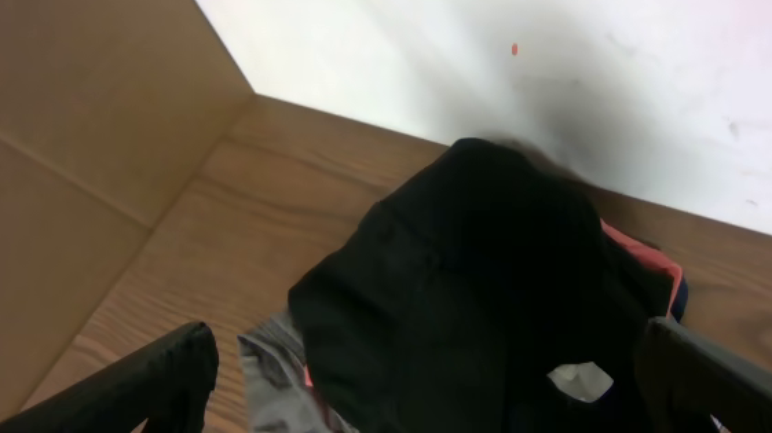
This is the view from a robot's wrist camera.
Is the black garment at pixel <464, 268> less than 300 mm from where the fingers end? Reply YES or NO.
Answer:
YES.
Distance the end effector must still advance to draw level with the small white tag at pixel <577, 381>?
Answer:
Approx. 119 mm.
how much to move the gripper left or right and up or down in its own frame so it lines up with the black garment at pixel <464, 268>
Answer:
24 mm right; 107 mm down.
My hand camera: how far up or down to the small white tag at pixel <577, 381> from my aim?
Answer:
152 mm down.
